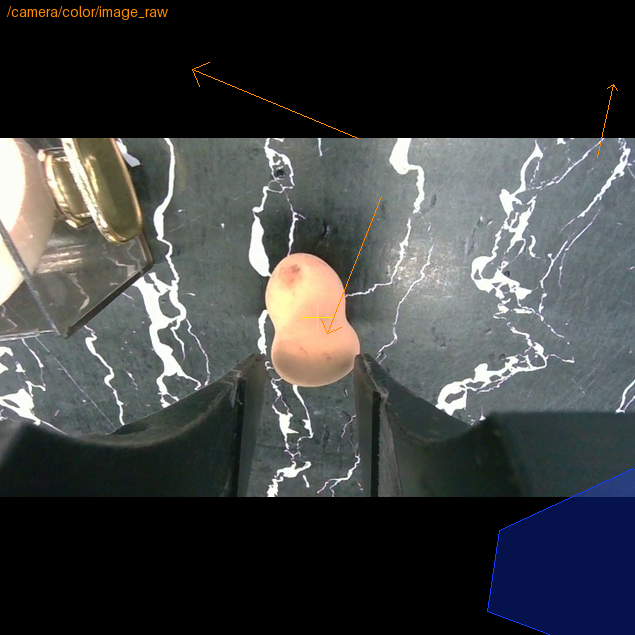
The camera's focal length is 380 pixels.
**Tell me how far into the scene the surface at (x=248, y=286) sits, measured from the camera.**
~17.5 cm

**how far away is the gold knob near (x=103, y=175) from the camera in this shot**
~11.8 cm

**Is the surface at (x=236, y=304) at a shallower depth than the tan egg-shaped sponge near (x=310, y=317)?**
no

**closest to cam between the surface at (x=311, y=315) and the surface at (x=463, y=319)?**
the surface at (x=311, y=315)

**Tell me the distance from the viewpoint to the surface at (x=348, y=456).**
~22.1 cm

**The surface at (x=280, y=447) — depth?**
~22.1 cm

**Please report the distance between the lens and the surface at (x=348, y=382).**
~19.7 cm

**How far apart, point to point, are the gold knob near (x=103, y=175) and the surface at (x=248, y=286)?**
~7.3 cm

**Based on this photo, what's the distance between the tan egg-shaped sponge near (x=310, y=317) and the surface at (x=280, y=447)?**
~10.6 cm

